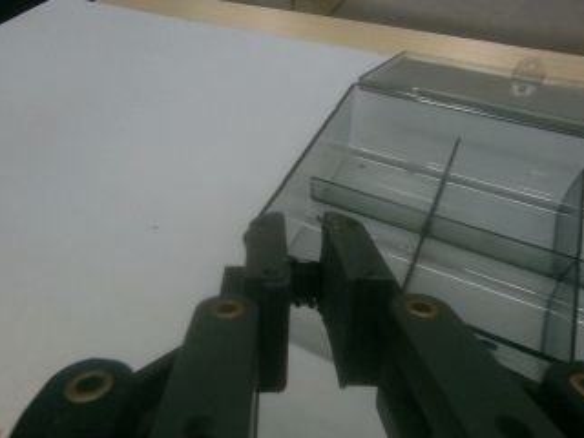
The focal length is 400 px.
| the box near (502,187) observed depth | 22.0 cm |
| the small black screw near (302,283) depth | 9.6 cm |
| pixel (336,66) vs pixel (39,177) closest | Pixel (39,177) |
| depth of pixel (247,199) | 23.0 cm |
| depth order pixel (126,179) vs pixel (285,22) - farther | Pixel (285,22) |
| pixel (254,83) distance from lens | 30.9 cm |
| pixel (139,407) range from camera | 5.9 cm |
